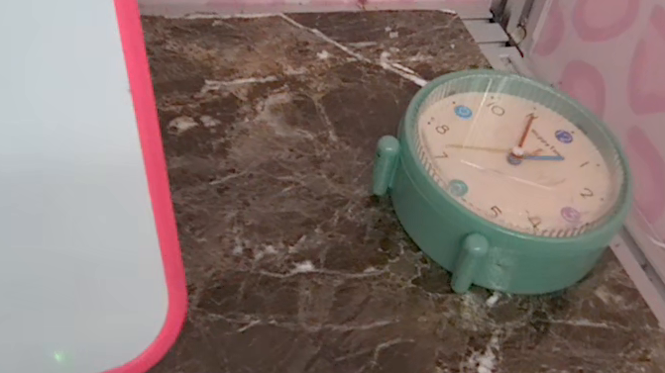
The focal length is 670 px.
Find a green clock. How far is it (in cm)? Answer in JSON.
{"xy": [500, 171], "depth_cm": 34.2}
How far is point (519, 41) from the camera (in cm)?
54.6
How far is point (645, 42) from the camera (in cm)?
45.2
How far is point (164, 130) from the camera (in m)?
0.36
